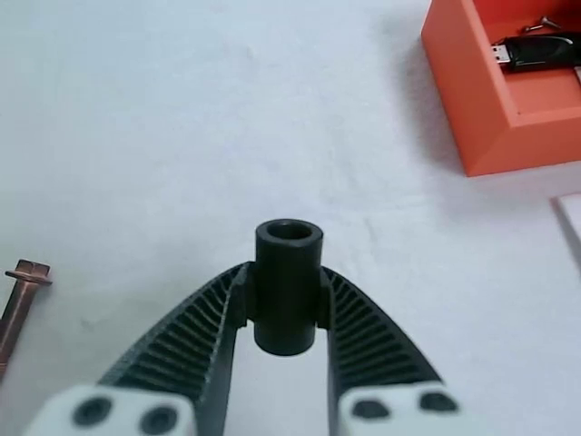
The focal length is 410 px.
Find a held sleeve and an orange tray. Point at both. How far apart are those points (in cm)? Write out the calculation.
Held sleeve: pixel (288, 273), depth ≈ 12.3 cm
Orange tray: pixel (490, 117), depth ≈ 19.5 cm
Offset across the image ≈ 11.4 cm
Depth offset = 19.5 - 12.3 = 7.2 cm
Total distance = √(offset across the image² + depth offset²) = √(11.4² + 7.2²) = 13.5 cm
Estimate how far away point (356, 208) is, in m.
0.220
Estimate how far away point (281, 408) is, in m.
0.187
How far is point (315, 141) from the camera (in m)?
0.235
